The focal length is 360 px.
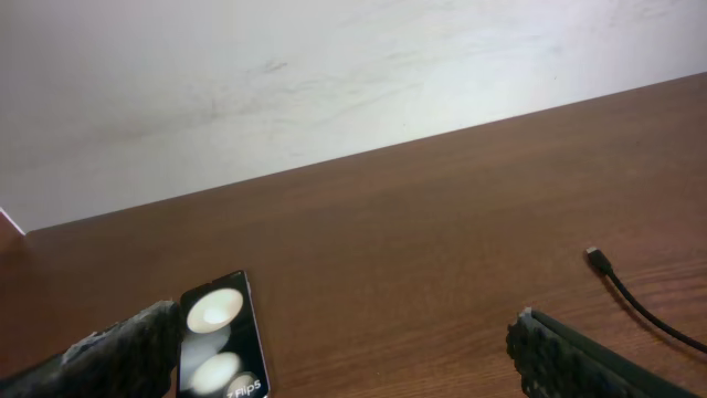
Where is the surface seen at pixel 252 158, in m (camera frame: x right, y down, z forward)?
(-0.176, -0.071, 0.621)

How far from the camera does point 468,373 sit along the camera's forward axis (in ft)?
0.839

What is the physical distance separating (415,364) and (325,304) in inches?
4.21

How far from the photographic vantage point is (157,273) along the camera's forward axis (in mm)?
449

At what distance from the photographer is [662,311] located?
26.4 cm

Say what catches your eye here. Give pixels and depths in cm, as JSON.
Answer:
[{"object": "phone", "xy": [221, 337], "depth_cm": 32.5}]

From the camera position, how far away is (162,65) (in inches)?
21.06

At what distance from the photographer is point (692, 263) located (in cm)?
29.5

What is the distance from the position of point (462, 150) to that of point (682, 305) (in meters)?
0.341

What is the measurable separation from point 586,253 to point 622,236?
45 mm

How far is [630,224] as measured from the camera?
347 mm

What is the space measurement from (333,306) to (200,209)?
1.123 ft

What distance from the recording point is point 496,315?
292 mm

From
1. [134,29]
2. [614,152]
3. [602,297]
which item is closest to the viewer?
[602,297]

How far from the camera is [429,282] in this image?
341 mm

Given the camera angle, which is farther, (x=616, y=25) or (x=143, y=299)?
(x=616, y=25)

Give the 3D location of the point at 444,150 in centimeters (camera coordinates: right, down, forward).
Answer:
(14.4, -7.7, 57.2)

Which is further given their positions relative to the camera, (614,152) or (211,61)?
(211,61)
